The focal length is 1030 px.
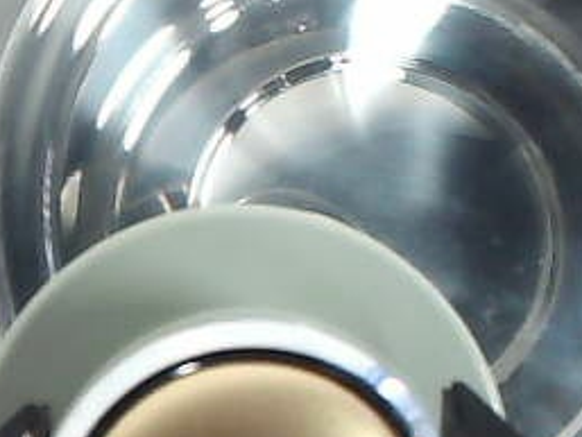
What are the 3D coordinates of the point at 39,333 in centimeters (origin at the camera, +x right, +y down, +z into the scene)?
(-3.1, 1.4, 12.6)

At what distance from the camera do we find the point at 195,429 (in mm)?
106

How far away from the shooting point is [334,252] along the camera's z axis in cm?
12.5

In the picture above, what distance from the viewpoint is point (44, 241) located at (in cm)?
28.6

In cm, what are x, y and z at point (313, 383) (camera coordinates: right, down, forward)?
(0.2, 1.7, 10.8)

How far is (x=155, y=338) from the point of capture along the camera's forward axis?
0.110m

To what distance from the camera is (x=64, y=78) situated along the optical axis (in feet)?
0.923

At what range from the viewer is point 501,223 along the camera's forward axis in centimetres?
35.4

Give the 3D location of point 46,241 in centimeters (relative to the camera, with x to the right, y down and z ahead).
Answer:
(-6.9, 0.6, 28.7)

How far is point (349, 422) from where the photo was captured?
0.108 metres

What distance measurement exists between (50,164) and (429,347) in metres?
0.184

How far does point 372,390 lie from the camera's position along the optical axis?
0.357 ft

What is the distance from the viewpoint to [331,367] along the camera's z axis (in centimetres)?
10.9
